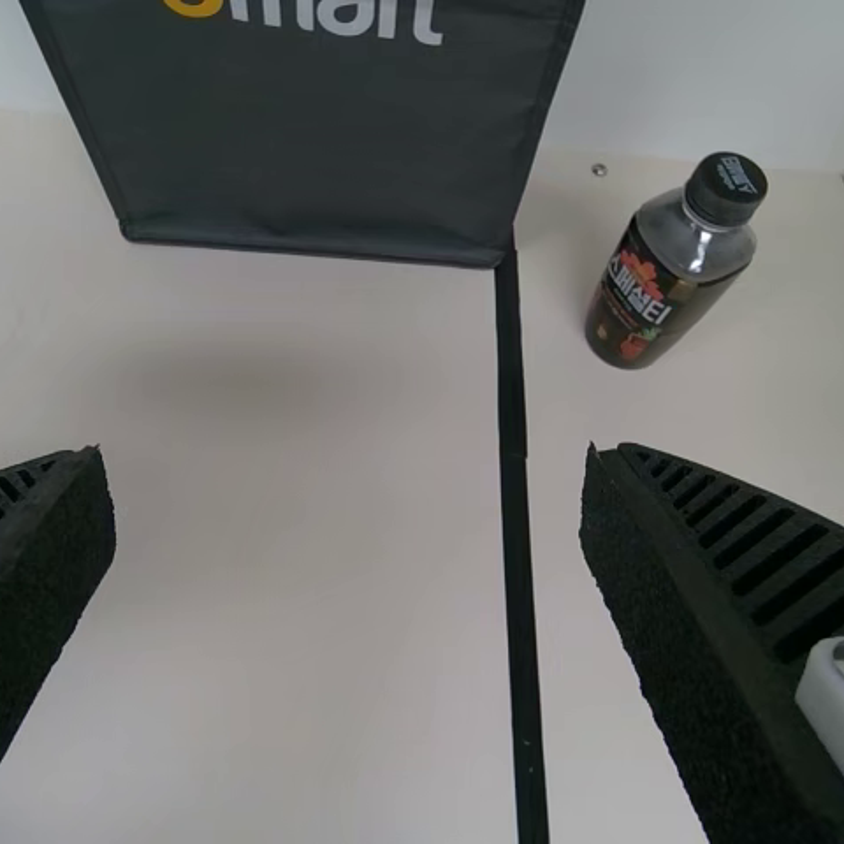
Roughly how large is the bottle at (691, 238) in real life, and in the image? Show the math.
True span ≈ 16.4 cm
Endpoints: (592, 349), (757, 166)
Apparent span = sqrt((757 - 592)^2 + (349 - 166)^2) = 246 px
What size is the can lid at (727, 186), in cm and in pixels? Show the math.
True span ≈ 3.9 cm
Endpoints: (705, 218), (746, 159)
Apparent span = sqrt((746 - 705)^2 + (218 - 159)^2) = 72 px
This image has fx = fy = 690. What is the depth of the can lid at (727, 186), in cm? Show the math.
Depth = focal length * true span / apparent span = 690 * 3.9 / 72 = 37.4 cm
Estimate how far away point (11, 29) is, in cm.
51.0
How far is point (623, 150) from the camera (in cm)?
59.6
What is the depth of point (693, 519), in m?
0.09
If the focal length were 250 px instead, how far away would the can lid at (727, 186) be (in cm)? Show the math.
Depth = focal length * true span / apparent span = 250 * 3.9 / 72 = 13.5 cm
